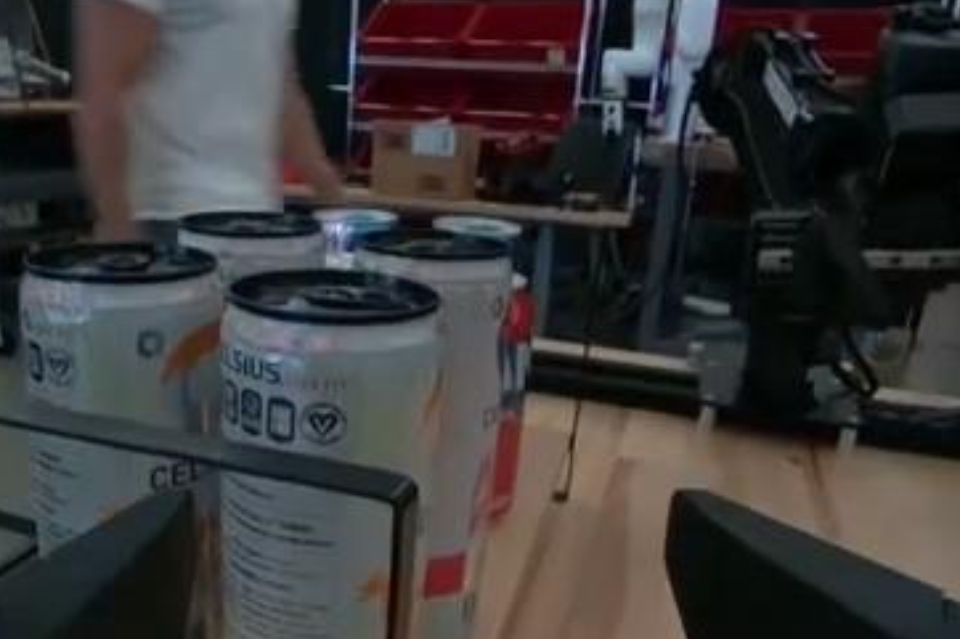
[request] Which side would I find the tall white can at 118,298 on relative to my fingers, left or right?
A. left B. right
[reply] A.
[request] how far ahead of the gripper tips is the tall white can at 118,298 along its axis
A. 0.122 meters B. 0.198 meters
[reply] A.
